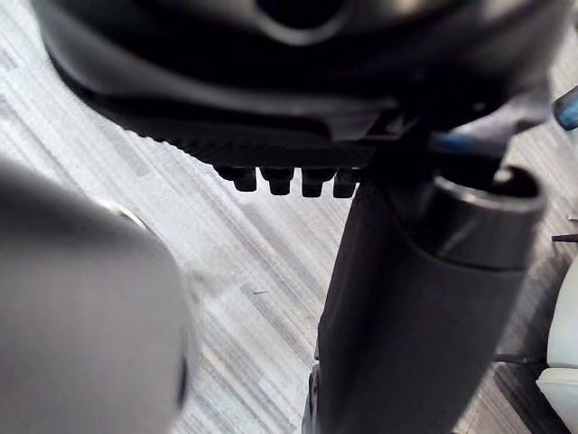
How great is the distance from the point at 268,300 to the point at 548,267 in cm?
108.8

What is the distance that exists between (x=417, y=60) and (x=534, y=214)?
0.112 feet

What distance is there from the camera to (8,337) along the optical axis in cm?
12.7

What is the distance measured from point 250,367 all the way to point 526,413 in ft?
2.754

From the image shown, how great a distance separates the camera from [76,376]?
0.137 meters

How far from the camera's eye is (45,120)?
1.760 ft

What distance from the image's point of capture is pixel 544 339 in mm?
887

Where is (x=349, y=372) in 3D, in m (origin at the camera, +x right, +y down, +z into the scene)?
(0.011, 0.031, 0.058)

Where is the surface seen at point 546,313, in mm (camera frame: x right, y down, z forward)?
(857, 287, 930)

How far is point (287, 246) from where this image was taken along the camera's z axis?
0.658 m

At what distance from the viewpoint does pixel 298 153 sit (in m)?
0.061

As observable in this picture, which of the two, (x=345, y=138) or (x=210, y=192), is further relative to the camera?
(x=210, y=192)

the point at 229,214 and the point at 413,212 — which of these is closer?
the point at 413,212

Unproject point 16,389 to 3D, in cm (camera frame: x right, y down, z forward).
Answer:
(-14.6, 8.1, 13.4)

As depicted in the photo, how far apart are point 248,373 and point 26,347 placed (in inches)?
19.59

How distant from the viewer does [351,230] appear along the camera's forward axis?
6.2cm

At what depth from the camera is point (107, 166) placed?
55.3 cm

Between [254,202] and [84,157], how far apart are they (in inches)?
13.78

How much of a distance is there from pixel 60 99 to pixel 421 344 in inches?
30.76

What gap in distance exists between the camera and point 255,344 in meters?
0.583

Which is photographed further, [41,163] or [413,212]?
[41,163]
